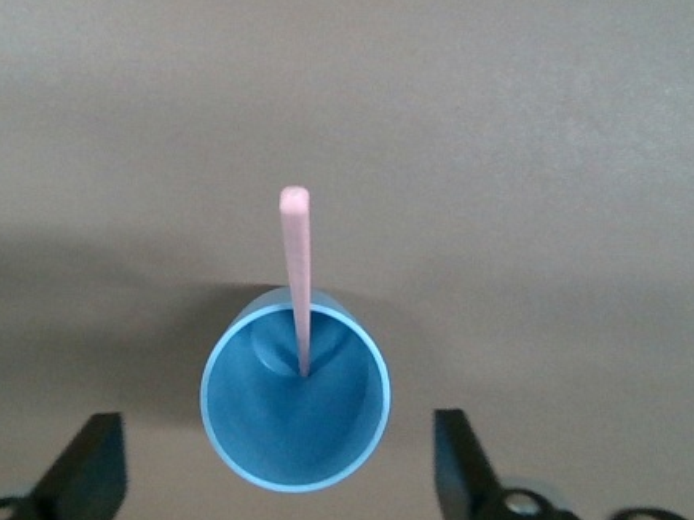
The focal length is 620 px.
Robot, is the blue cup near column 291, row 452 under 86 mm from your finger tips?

no

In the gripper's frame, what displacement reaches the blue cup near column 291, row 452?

left: 2 mm, down: 71 mm, forward: 115 mm

